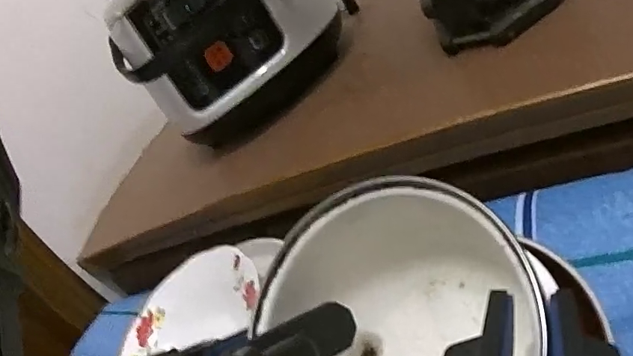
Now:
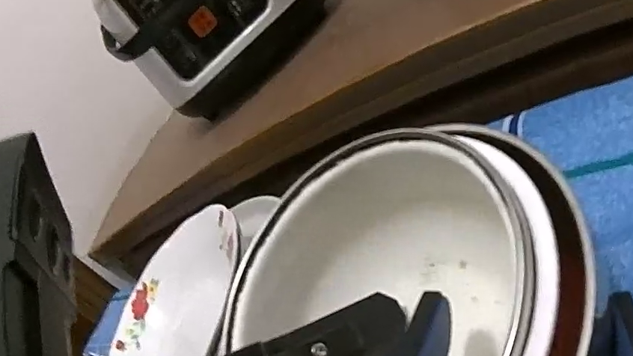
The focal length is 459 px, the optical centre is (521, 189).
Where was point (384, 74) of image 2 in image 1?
[406, 145]
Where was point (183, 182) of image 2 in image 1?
[190, 213]
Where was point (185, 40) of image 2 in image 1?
[199, 72]
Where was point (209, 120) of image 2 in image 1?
[213, 148]
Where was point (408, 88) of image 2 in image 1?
[428, 160]
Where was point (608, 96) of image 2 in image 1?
[615, 191]
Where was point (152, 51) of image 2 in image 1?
[164, 77]
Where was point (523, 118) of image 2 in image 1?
[535, 202]
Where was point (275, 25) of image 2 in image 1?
[290, 68]
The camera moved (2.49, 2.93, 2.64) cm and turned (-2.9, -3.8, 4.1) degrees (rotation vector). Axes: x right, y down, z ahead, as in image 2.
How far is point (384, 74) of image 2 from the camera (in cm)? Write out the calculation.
Match in image 1: (406, 145)
Lens distortion: too large to triangulate
Estimated depth ≈ 24.9 cm
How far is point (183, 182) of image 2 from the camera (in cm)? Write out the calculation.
Match in image 1: (190, 213)
Lens distortion: too large to triangulate
Estimated depth ≈ 31.4 cm
